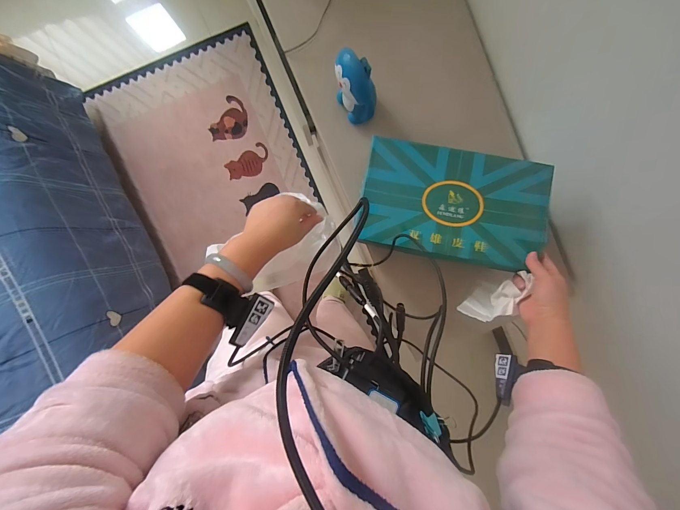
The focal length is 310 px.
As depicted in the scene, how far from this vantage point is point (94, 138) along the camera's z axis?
1208 mm

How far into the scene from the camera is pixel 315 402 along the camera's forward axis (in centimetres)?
22.3

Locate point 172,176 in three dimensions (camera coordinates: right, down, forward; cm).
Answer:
(-69.7, -32.4, 127.8)

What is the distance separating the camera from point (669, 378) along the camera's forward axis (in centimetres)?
52.6

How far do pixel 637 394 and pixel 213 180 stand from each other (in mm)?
1434

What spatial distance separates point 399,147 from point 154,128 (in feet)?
3.84

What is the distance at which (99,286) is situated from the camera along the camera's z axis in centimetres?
94.8

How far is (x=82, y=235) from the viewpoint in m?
0.96

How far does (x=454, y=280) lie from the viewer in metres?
0.81

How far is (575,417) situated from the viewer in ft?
1.13

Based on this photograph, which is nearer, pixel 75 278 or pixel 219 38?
pixel 75 278

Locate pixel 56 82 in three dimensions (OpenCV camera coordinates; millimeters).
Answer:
(-1021, -621, 1107)

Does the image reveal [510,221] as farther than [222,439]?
Yes

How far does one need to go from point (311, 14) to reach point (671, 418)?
1.08 m

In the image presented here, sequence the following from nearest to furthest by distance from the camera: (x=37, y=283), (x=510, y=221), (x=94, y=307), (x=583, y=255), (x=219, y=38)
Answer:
1. (x=510, y=221)
2. (x=583, y=255)
3. (x=37, y=283)
4. (x=94, y=307)
5. (x=219, y=38)

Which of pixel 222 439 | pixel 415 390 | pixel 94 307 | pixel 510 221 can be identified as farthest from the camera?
pixel 94 307

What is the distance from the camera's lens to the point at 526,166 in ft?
1.83

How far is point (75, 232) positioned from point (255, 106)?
79.7 cm

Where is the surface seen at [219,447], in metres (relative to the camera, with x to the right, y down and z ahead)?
(-0.084, 0.135, 0.216)

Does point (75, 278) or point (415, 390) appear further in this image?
point (75, 278)

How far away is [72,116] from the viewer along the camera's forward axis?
3.678 ft

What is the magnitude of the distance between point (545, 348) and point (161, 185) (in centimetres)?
139.7

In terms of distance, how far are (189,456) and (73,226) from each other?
104.4cm
